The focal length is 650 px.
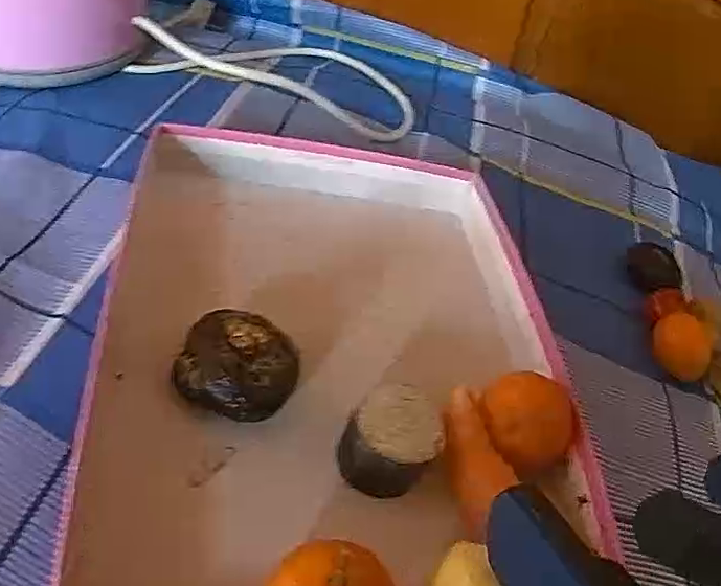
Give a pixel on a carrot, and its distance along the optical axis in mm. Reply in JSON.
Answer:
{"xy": [476, 469], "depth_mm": 231}

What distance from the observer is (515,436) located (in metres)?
0.241

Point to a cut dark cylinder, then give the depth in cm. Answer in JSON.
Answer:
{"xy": [391, 440], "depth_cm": 22.2}

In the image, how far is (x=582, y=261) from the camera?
404 millimetres

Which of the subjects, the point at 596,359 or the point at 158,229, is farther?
the point at 596,359

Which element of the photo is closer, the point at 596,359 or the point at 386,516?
the point at 386,516

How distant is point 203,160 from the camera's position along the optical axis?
34.2cm

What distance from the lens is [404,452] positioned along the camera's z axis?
0.220m

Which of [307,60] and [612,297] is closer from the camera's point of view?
[612,297]

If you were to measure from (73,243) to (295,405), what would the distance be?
138 mm

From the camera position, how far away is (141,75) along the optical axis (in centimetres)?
43.4

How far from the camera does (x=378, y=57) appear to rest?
0.550m

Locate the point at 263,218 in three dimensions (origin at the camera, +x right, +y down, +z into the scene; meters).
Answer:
(-0.051, -0.039, 0.335)

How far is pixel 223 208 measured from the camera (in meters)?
0.333

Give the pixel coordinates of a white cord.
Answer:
[380,134]

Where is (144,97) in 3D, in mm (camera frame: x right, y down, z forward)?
(-144, -136, 410)

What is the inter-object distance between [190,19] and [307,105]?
0.166 meters

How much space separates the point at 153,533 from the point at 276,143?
22.3 centimetres

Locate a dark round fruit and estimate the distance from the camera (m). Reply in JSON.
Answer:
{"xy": [234, 364], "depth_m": 0.230}

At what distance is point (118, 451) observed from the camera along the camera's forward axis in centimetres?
21.5

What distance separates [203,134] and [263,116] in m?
0.096
